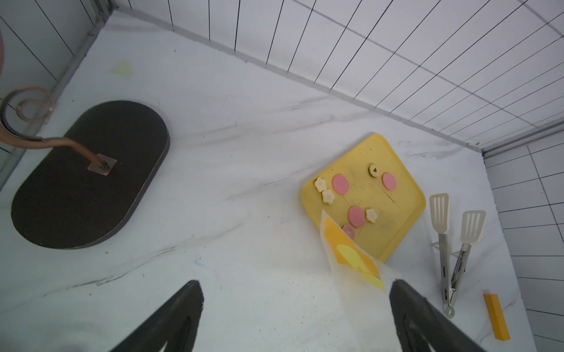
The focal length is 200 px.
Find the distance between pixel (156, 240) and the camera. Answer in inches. 11.2 inches.
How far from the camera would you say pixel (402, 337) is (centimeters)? 8.3 centimeters.
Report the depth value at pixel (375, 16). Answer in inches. 15.2 inches.
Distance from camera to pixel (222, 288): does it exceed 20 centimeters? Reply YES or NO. YES.
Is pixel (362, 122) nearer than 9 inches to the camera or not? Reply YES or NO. NO.
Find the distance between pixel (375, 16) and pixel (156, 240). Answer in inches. 21.0 inches.
